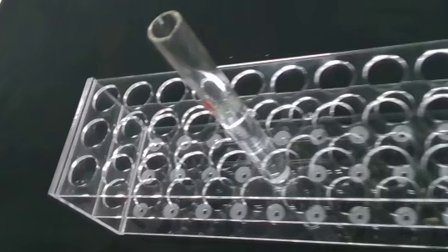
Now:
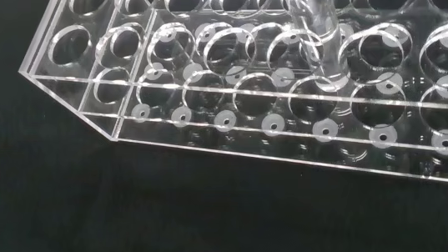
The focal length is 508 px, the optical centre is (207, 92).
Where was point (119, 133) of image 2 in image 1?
[125, 229]
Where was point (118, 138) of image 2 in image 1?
[124, 232]
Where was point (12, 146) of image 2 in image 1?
[42, 246]
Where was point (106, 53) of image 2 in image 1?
[109, 172]
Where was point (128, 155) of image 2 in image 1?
[132, 246]
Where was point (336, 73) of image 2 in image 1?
[276, 172]
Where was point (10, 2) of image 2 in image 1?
[32, 127]
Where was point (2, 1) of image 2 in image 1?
[26, 126]
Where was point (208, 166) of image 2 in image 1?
[192, 249]
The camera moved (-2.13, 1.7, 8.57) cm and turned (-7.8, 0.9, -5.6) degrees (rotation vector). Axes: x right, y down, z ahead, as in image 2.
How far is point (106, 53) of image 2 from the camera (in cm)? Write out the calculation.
In image 1: (109, 172)
Lens distortion: small
Corrected for the turn = (109, 172) rotated by (7.8, -0.9, 5.6) degrees = (98, 92)
Parallax in y = 92 - 53 = 39 px
Pixels from centre = 92 - 92 = 0 px
Depth = (focal length × move down - pixels from centre × move ahead) / parallax = (508 × 1.7 - 0 × 8.57) / 39 = (863.6 - 0) / 39 = 863.6 / 39 = 22.1 cm
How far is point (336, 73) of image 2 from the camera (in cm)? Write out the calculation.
In image 1: (276, 172)
Lens distortion: small
Corrected for the turn = (276, 172) rotated by (7.8, -0.9, 5.6) degrees = (262, 108)
Parallax in x = 262 - 336 = -74 px
Pixels from centre = 262 - 207 = 55 px
Depth = (focal length × move right - pixels from centre × move ahead) / parallax = (508 × (-2.13) - 55 × 8.57) / (-74) = (-1082.04 - 471.35) / (-74) = -1553.39 / (-74) = 21.0 cm
